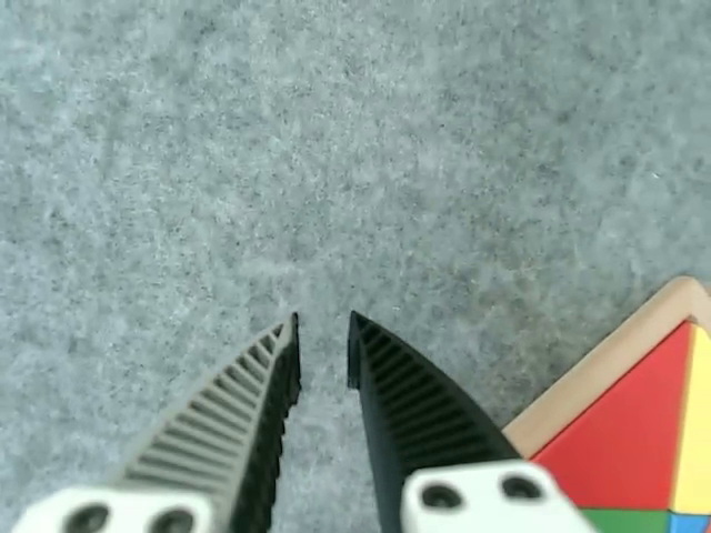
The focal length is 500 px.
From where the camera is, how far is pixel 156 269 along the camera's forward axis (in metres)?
0.166

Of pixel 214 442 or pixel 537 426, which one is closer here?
pixel 214 442

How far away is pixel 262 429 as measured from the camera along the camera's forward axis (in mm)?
92

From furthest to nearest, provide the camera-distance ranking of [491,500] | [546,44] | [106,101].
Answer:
[546,44] → [106,101] → [491,500]

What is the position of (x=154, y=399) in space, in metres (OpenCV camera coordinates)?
(-0.066, 0.043, 0.166)

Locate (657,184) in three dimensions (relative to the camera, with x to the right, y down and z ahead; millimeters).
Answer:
(114, -31, 189)

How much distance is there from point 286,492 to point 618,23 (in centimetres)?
20.8

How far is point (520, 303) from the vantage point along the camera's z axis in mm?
182

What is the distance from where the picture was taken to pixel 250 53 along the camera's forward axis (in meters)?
0.170

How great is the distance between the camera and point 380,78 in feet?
0.576

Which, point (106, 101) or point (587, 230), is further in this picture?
point (587, 230)

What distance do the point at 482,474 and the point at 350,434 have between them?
0.340 feet

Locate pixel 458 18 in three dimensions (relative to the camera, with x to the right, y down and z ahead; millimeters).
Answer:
(37, -89, 179)

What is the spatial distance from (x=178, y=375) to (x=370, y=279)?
0.236 feet

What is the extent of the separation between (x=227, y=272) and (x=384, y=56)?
93mm

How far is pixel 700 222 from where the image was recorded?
19.2 cm

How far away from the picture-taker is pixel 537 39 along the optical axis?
0.183 metres

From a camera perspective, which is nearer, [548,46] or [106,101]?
[106,101]

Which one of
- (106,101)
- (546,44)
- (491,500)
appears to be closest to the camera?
(491,500)

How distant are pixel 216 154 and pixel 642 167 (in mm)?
155

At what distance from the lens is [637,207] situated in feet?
0.618

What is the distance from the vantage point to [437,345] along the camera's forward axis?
0.585 ft

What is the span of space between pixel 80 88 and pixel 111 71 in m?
0.011
